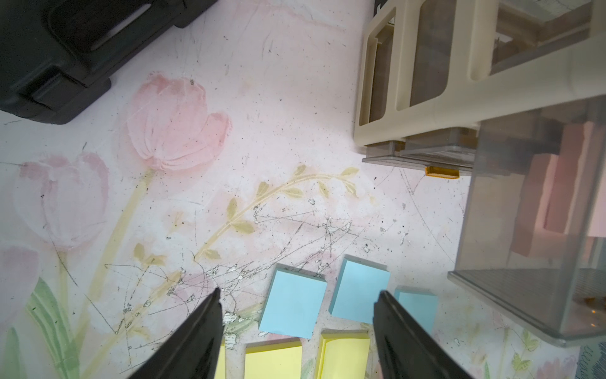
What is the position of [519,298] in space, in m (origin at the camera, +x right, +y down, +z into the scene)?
(0.127, 0.062, 0.123)

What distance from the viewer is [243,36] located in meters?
0.267

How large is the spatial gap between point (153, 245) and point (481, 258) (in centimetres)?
31.8

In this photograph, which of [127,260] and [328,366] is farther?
[328,366]

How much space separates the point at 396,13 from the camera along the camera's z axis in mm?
228

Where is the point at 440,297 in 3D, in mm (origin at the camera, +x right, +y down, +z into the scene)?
(240, 180, 362)

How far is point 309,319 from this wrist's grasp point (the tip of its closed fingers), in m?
0.235

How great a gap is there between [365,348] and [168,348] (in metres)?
0.340

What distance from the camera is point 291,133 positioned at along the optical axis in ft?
0.943

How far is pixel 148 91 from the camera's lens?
0.245m

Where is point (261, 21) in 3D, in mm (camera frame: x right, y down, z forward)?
(-48, -195, 271)

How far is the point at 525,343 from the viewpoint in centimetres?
41.8

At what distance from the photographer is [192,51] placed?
10.00 inches

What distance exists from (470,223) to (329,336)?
249 mm

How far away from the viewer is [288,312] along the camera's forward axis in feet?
0.941

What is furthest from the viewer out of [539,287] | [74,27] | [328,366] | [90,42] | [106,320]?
[328,366]

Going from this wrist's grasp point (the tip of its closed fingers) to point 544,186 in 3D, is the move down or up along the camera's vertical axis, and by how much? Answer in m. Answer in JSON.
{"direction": "up", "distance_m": 0.049}

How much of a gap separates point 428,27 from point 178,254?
0.356 meters

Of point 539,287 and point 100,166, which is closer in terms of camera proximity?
point 539,287

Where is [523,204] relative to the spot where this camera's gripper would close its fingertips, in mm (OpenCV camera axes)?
(132, -40, 30)

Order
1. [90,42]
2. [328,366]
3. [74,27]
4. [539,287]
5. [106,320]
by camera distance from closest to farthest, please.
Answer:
[539,287], [74,27], [90,42], [106,320], [328,366]

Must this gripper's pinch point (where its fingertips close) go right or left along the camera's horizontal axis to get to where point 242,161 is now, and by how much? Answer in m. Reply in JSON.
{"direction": "left", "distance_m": 0.073}

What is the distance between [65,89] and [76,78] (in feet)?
0.044

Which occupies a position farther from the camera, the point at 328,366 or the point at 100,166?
the point at 328,366

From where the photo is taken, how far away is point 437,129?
17.7 centimetres

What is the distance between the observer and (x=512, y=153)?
13.3 cm

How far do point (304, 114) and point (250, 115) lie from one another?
0.073 m
